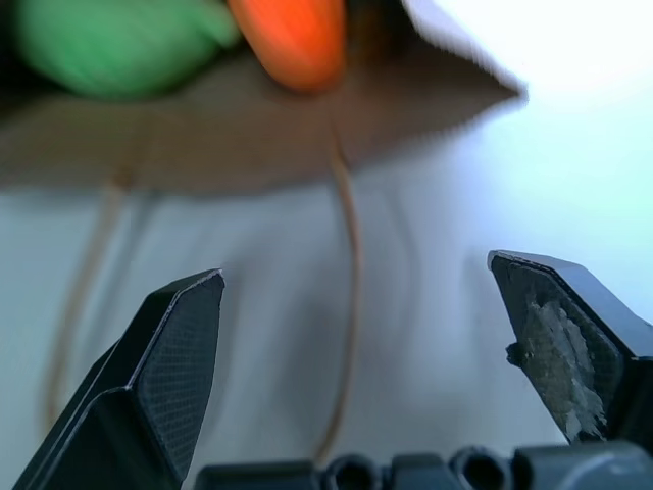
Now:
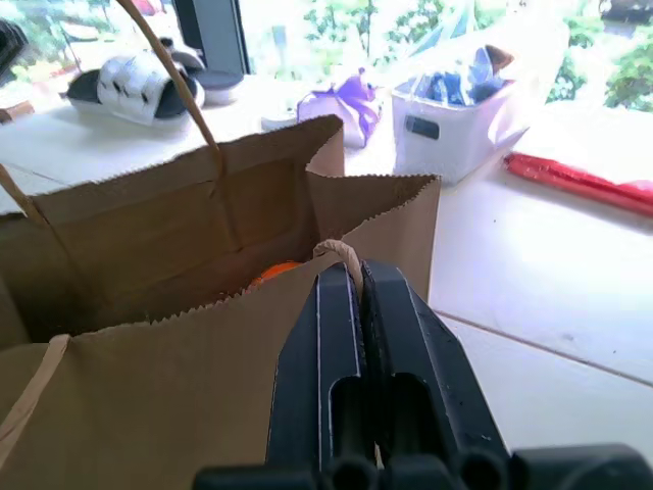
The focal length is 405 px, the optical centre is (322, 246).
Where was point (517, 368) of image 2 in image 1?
out of view
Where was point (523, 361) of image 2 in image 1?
out of view
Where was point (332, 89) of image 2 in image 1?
out of view
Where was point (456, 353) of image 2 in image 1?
on the gripper
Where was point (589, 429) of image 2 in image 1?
out of view
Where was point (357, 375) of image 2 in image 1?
on the gripper
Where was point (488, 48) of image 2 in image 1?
out of view
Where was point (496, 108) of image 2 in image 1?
out of view
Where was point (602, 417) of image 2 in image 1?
out of view
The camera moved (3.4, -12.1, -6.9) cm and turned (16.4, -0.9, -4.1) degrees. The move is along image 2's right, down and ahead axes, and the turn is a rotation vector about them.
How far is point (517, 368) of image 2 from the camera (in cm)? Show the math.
Same point in image 1: out of view, so can't triangulate
Depth by eye ≈ 25.7 cm
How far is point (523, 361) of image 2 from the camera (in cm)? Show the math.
Same point in image 1: out of view, so can't triangulate
Depth by eye ≈ 26.0 cm
